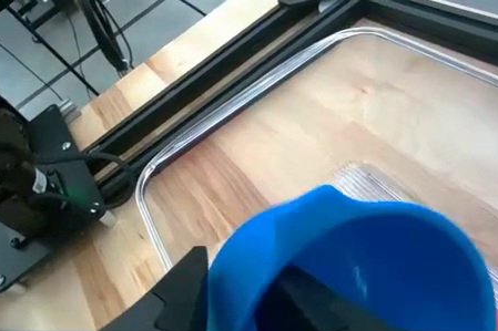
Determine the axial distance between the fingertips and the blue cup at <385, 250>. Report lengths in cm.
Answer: 0.9
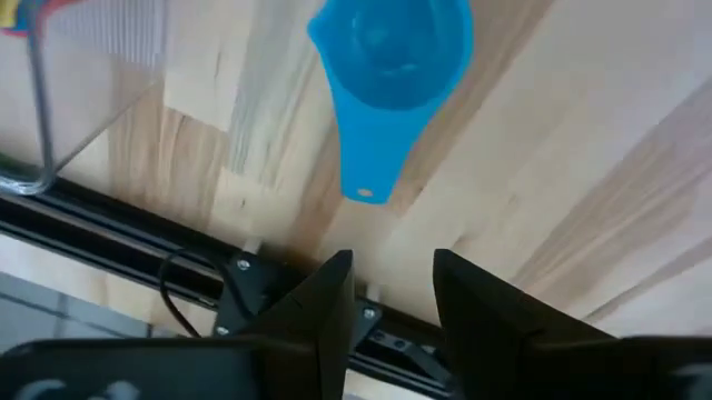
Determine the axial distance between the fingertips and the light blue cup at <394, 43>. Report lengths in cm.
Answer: 9.6
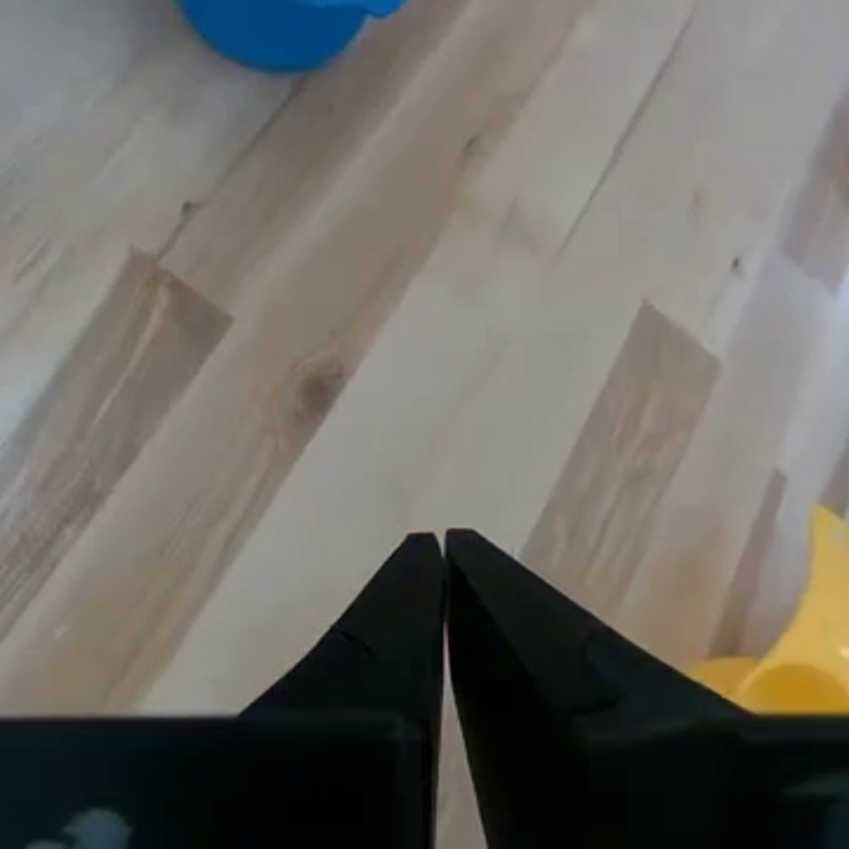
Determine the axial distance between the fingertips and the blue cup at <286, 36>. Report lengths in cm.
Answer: 18.7
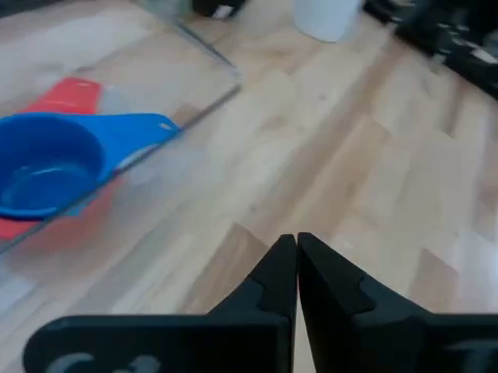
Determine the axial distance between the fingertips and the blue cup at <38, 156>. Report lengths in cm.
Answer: 14.3
